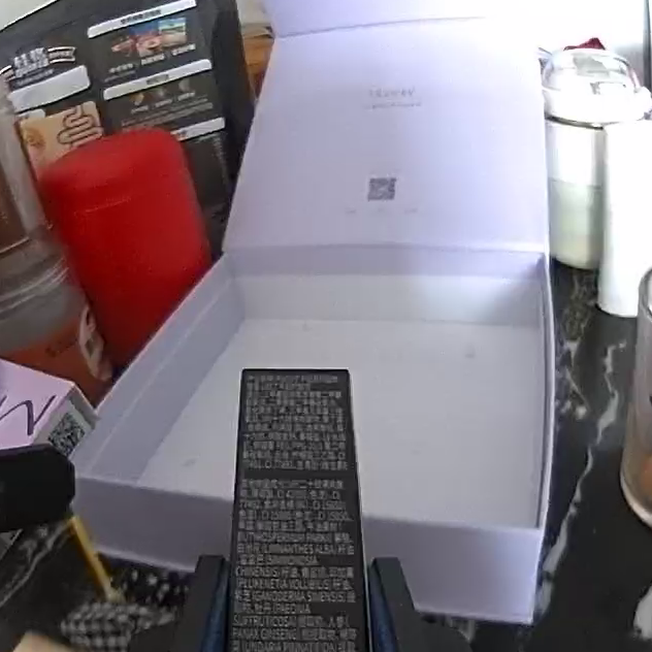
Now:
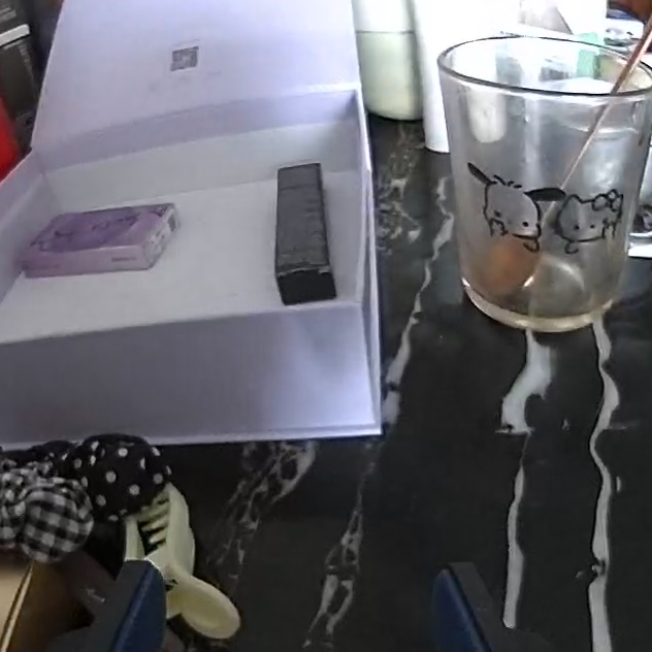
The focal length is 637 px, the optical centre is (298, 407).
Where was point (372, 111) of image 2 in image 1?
[554, 264]
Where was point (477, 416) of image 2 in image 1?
[613, 616]
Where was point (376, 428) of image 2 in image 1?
[528, 617]
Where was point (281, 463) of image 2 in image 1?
[444, 636]
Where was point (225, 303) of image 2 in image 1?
[405, 461]
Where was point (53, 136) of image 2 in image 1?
[246, 243]
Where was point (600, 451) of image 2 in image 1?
out of view
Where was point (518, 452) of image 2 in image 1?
out of view
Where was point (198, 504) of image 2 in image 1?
out of view
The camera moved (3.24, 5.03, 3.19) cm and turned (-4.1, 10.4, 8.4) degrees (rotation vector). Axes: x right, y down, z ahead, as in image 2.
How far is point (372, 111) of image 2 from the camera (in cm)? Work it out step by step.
In image 1: (554, 264)
Lens distortion: too large to triangulate
Estimated depth ~ 44.3 cm
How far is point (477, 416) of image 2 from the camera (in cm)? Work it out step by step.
In image 1: (613, 616)
Lens distortion: too large to triangulate
Estimated depth ~ 23.0 cm
